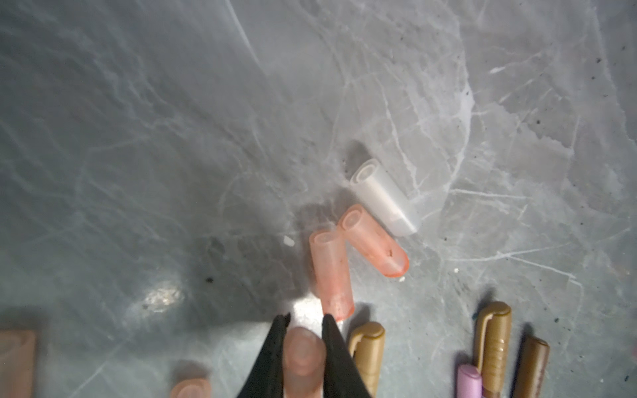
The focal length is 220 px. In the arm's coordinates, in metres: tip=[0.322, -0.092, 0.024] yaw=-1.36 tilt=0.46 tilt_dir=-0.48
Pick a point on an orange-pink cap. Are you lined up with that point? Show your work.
Orange-pink cap: pixel (363, 231)
Where the gripper would land: (303, 330)
Offset right in the image: about 0.027 m
Offset up in the image: about 0.038 m
Image right, in the arm's axes = (cos(yaw), sin(yaw)) = (cos(-1.36), sin(-1.36)) = (0.209, -0.978)
Image up, in the arm's axes = (-sin(yaw), cos(yaw)) = (0.978, 0.209)
Move = offset right * image right + offset up * image up = 0.027 * (0.209, -0.978) + 0.038 * (0.978, 0.209) = (0.043, -0.018) m
Goal = tip + move = (0.322, -0.092) + (0.043, -0.018) = (0.365, -0.110) m
Distance to move = sqrt(0.043^2 + (-0.018)^2) = 0.047 m
Lined up (within 0.02 m)? 0.047 >= 0.02, so no
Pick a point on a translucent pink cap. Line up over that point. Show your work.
Translucent pink cap: pixel (469, 379)
Where the gripper would land: (303, 330)
Offset right in the image: about 0.111 m
Offset up in the image: about -0.059 m
Image right, in the arm's axes = (cos(yaw), sin(yaw)) = (cos(-1.36), sin(-1.36)) = (0.209, -0.978)
Image up, in the arm's axes = (-sin(yaw), cos(yaw)) = (0.978, 0.209)
Move = offset right * image right + offset up * image up = 0.111 * (0.209, -0.978) + (-0.059) * (0.978, 0.209) = (-0.035, -0.121) m
Goal = tip + move = (0.322, -0.092) + (-0.035, -0.121) = (0.287, -0.213) m
Distance to move = sqrt((-0.035)^2 + (-0.121)^2) = 0.126 m
Already lined up (within 0.02 m)? 0.126 >= 0.02, so no
